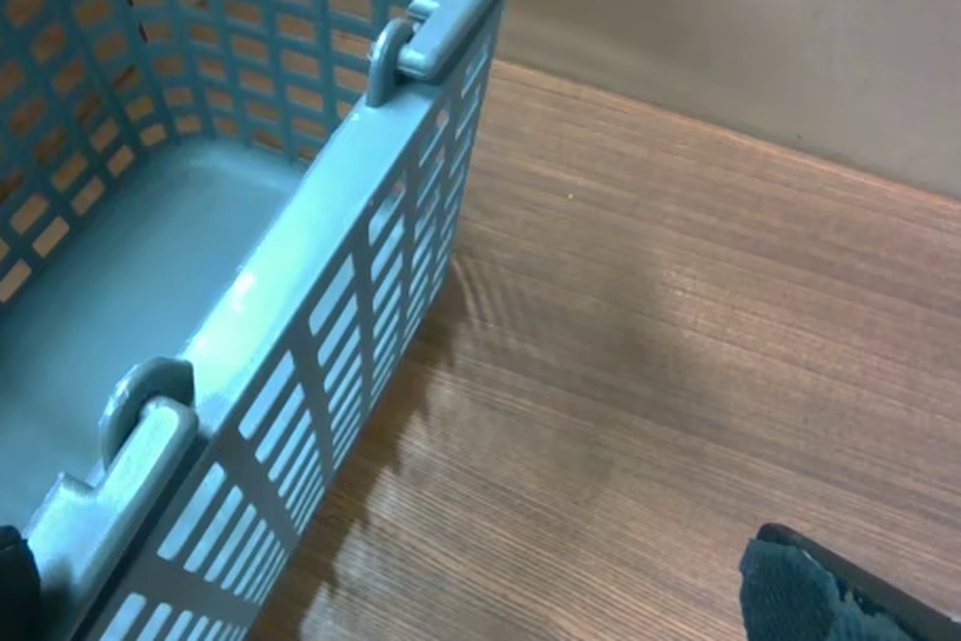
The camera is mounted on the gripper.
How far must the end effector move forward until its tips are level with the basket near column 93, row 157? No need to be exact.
Approx. 38 centimeters.
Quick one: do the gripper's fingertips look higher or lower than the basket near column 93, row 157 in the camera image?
The gripper's fingertips are lower in the camera image.
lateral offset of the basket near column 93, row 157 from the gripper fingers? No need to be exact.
Looks like 20 centimeters left.
